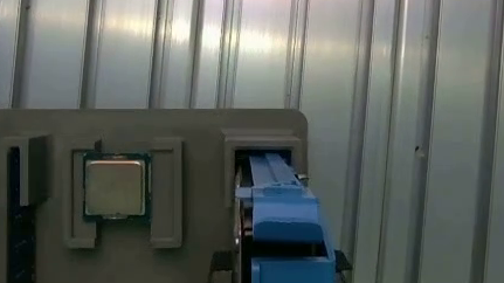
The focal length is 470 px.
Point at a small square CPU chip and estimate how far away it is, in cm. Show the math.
Pixel: (115, 178)
Opposite edges: (116, 154), (116, 219)
Size in pixels = 219 − 154 = 65 px
Real size ≈ 3.5 cm
Depth = focal length × real size / size in pixels = 470 × 3.5 / 65 = 25.3 cm
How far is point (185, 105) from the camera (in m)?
0.27
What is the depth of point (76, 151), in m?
0.25
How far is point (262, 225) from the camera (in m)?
0.12
